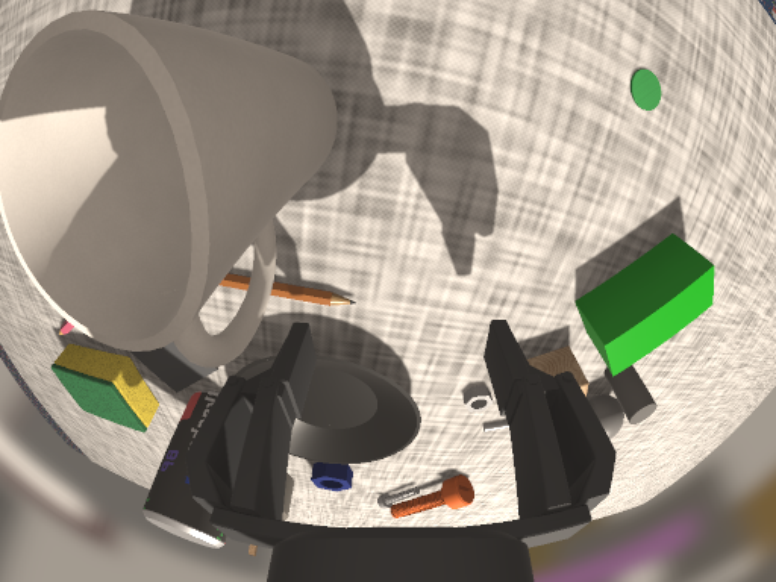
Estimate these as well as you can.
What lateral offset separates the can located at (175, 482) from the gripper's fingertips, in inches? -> I'd say 5.9 in to the left.
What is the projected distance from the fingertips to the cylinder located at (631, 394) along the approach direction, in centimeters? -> 0.9 cm.
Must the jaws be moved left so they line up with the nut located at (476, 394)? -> no
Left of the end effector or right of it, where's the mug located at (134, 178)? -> That's left.
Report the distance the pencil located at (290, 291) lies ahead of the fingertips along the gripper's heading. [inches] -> Something like 1.2 in.
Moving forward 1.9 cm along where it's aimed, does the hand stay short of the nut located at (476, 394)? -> yes
